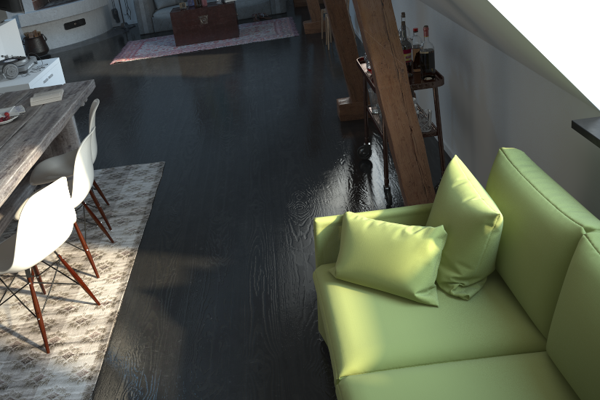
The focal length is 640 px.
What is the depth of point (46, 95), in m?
4.358
